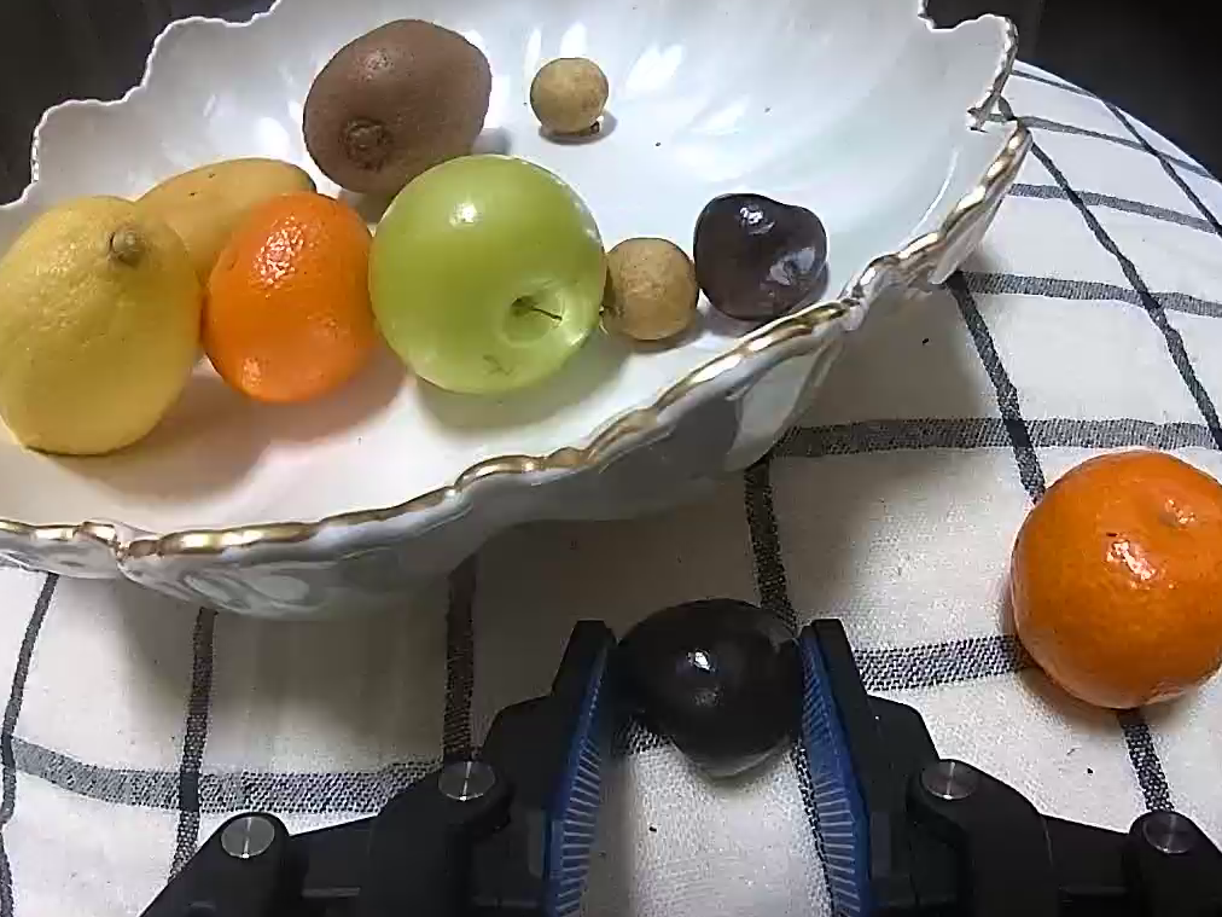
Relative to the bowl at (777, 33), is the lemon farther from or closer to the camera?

closer

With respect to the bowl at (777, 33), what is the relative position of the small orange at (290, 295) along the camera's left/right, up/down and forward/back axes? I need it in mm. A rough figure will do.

left by 108 / down by 104 / back by 79

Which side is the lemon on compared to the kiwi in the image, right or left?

left

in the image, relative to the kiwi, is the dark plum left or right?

right

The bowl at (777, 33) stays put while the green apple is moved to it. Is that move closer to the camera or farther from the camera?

farther

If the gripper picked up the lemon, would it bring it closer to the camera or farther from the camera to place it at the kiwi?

farther

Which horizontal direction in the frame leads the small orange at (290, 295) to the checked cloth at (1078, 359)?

right

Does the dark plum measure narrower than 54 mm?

yes

